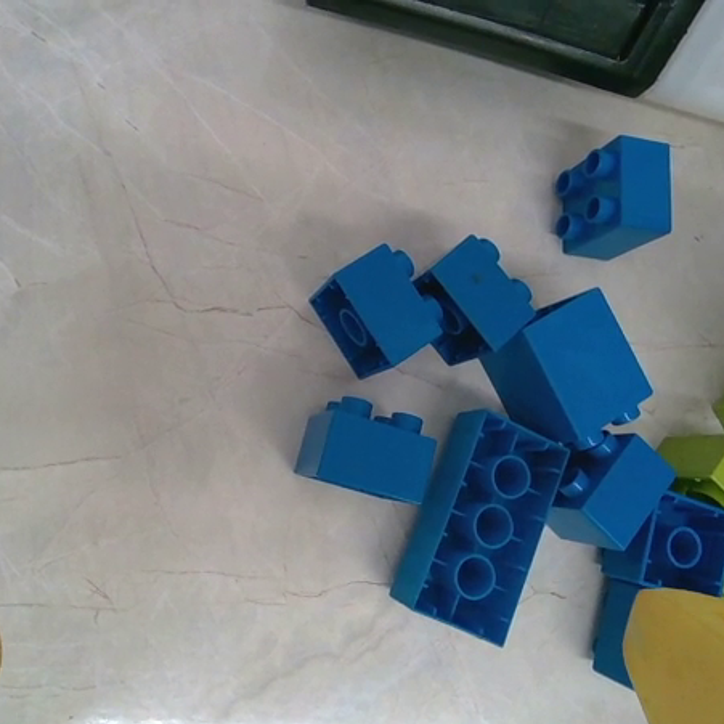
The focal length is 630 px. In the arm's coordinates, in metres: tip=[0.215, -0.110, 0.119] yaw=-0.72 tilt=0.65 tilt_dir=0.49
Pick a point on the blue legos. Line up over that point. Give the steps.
Blue legos: at (484, 522)
Where the gripper would land: (220, 551)
Gap right in the image ≈ 0.079 m
Gap up in the image ≈ 0.008 m
Image right, in the arm's axes = (cos(yaw), sin(yaw)) = (cos(-0.72), sin(-0.72)) = (0.752, -0.659)
Image up, in the arm's axes = (-sin(yaw), cos(yaw)) = (0.659, 0.752)
Move = gap right · image right + gap up · image up = 0.079 · (0.752, -0.659) + 0.008 · (0.659, 0.752) = (0.065, -0.046) m
Goal = tip + move = (0.215, -0.110) + (0.065, -0.046) = (0.280, -0.156) m
Distance to move = √(0.065² + (-0.046)²) = 0.080 m
Already lined up (within 0.02 m)? 0.080 ≥ 0.02, so no
